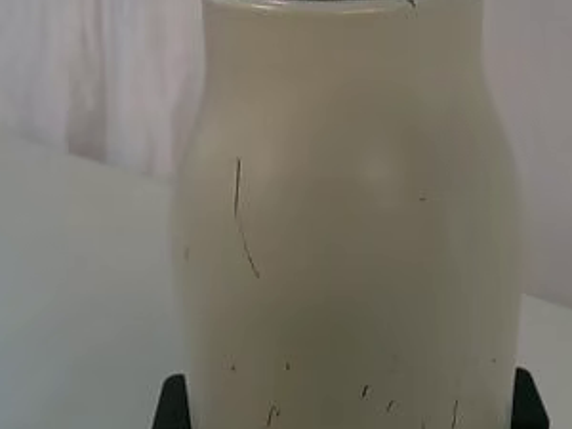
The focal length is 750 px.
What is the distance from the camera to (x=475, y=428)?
0.465 ft

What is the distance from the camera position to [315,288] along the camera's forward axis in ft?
0.40

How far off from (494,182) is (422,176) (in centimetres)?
1.7

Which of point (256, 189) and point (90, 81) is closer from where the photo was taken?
point (256, 189)

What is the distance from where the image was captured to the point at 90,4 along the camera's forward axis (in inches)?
26.81

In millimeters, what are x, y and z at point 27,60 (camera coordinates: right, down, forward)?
(-258, -155, 750)

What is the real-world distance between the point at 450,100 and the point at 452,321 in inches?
1.49

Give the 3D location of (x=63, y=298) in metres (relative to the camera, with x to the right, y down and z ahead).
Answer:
(-0.139, 0.052, 0.483)

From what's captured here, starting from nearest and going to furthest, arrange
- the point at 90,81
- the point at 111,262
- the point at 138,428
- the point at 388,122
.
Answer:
the point at 388,122 → the point at 138,428 → the point at 111,262 → the point at 90,81

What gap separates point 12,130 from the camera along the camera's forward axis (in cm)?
80.3

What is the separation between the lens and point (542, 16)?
47.0cm

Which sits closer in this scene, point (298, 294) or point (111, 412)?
point (298, 294)

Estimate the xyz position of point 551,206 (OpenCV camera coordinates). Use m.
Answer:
(0.184, -0.005, 0.512)

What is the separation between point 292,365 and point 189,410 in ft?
0.12

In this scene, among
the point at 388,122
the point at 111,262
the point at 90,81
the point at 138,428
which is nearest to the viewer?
the point at 388,122

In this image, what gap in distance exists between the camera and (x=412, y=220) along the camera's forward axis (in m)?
0.12

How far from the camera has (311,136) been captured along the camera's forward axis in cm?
11.4

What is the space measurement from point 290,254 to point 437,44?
4.0 centimetres

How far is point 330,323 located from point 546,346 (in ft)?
1.19

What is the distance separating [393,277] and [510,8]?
1.341 feet

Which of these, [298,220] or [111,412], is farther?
[111,412]

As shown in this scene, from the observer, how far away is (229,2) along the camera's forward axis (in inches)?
4.56

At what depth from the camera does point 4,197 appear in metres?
0.61
